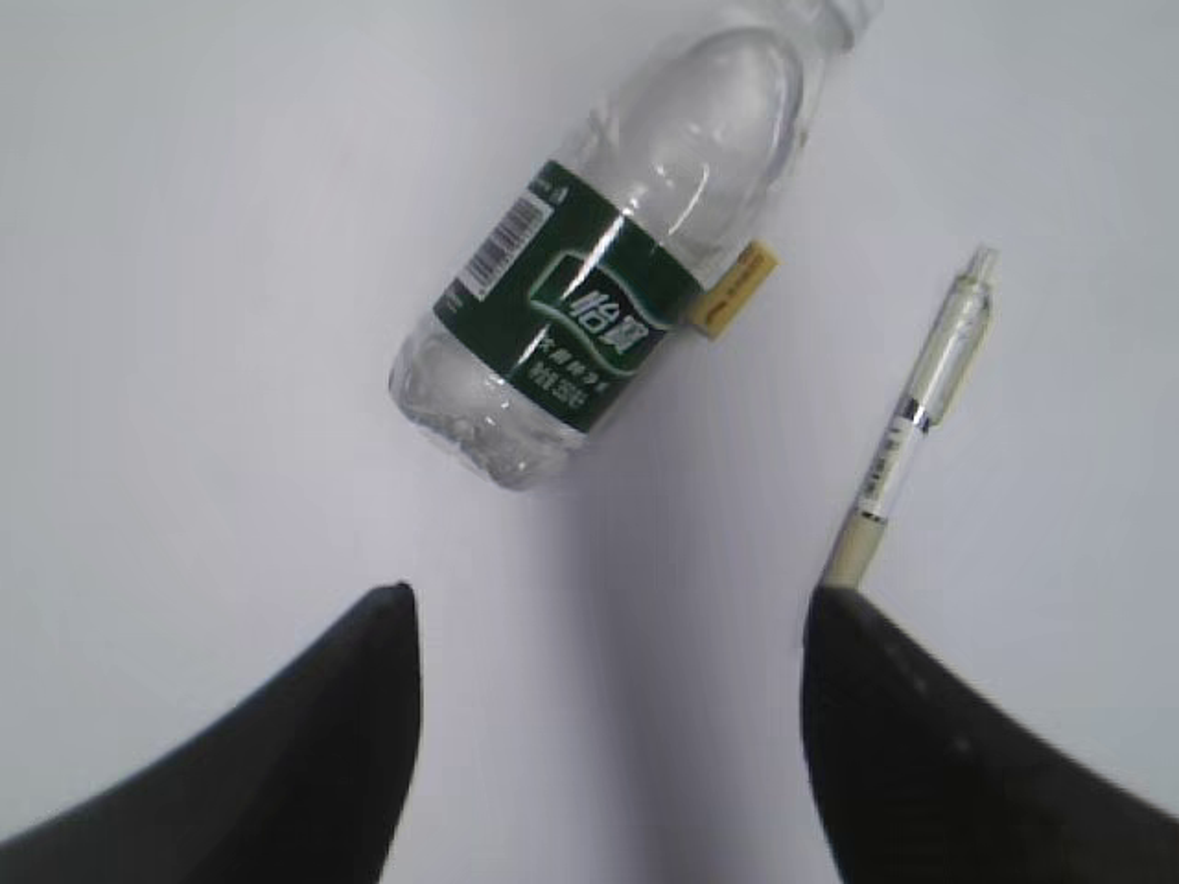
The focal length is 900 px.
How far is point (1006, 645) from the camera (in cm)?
32.4
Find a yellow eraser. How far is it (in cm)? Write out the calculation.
Pixel: (719, 304)
Edges: (699, 327), (769, 249)
Apparent size = √((769 - 699)² + (327 - 249)²) = 105 px
Actual size ≈ 3.3 cm
Depth = focal length · actual size / apparent size = 900 · 3.3 / 105 = 28.3 cm
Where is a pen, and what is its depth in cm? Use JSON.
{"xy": [955, 336], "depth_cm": 29.4}
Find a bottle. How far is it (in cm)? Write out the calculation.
Pixel: (645, 207)
Edges: (564, 144), (722, 274)
Apparent size = √((722 - 564)² + (274 - 144)²) = 205 px
Actual size ≈ 5.7 cm
Depth = focal length · actual size / apparent size = 900 · 5.7 / 205 = 25.0 cm
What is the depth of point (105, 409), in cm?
29.2
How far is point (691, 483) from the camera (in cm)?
30.7
